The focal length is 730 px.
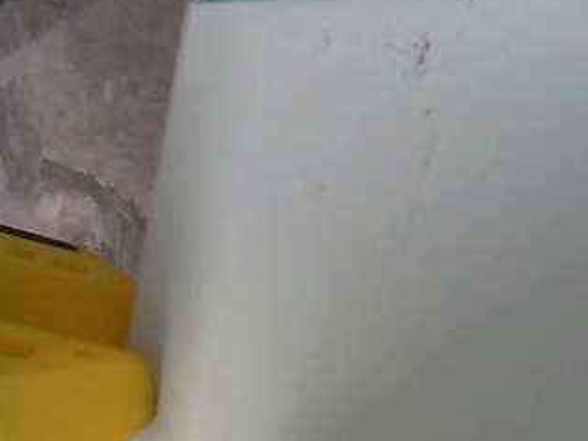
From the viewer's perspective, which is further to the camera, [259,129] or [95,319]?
[95,319]

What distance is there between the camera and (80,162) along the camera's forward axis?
1.091ft

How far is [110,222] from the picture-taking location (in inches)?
11.75

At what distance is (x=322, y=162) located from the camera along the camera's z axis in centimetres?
11.4

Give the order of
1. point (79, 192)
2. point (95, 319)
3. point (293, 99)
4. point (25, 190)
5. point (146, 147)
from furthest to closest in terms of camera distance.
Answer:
point (25, 190) > point (79, 192) > point (146, 147) > point (95, 319) > point (293, 99)

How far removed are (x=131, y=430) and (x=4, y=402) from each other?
1.15 inches

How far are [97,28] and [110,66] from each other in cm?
2.6

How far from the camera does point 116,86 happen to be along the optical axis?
304 mm

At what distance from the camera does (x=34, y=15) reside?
0.410 meters

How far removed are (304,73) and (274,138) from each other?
0.013m

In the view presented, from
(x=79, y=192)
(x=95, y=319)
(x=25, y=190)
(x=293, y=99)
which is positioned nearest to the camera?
(x=293, y=99)

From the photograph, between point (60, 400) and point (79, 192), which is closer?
point (60, 400)

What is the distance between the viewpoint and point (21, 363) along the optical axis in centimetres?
12.9

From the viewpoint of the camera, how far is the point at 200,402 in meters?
0.135

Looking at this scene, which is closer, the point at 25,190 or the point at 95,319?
the point at 95,319

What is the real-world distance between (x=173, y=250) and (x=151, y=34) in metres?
0.148

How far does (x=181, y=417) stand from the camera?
14.1 centimetres

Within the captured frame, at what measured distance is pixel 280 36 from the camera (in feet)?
0.414

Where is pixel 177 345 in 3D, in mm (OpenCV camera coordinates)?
(-24, 26, 148)

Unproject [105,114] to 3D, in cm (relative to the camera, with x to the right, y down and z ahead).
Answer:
(-8.0, -4.4, 31.3)

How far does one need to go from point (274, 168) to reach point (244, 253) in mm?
16

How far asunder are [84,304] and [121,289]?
1.0cm

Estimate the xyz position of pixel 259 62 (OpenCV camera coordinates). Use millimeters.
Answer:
(-6, -28, 134)
